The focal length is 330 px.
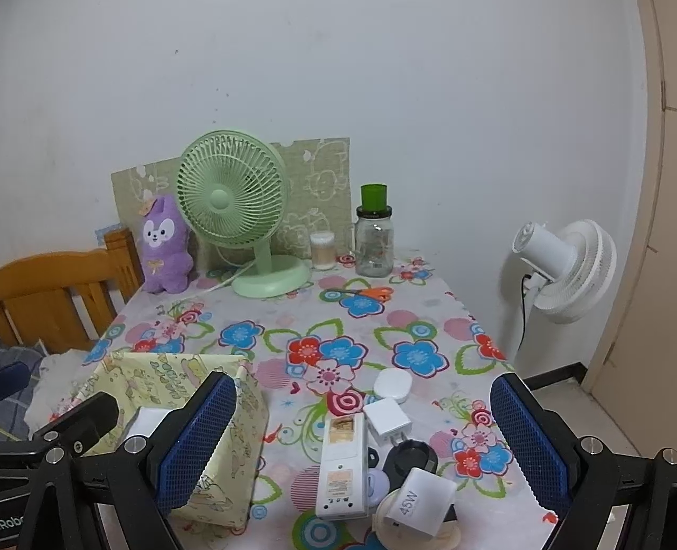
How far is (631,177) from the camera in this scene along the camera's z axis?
2.489 feet

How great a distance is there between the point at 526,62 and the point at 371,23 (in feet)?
1.372

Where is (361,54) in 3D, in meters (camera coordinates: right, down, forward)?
(0.041, -0.490, 0.598)

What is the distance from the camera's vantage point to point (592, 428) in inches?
36.21

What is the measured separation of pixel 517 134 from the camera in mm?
699

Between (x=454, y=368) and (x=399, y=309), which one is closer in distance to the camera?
(x=454, y=368)

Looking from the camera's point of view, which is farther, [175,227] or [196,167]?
[175,227]

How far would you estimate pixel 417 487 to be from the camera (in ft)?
0.741

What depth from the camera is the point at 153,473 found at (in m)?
0.060

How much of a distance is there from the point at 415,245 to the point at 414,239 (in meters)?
0.019

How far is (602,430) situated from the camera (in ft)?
2.918

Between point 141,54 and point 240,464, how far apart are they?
83.0 cm

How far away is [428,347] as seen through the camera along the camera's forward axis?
45.8cm

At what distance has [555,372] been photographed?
45.11 inches

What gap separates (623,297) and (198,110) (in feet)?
4.926

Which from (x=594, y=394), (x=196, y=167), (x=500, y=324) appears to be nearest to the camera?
(x=196, y=167)

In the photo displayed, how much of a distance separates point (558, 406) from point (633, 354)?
40.3 centimetres

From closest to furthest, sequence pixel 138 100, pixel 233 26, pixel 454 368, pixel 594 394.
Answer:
pixel 454 368 < pixel 233 26 < pixel 138 100 < pixel 594 394

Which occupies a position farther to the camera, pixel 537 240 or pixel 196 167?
pixel 537 240

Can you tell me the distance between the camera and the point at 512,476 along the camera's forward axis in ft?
0.816

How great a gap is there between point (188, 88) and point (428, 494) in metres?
0.819

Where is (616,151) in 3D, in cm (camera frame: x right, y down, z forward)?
(90.3, -42.5, 72.0)

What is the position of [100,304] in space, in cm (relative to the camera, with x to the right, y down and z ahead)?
(-67.7, 7.7, 73.6)
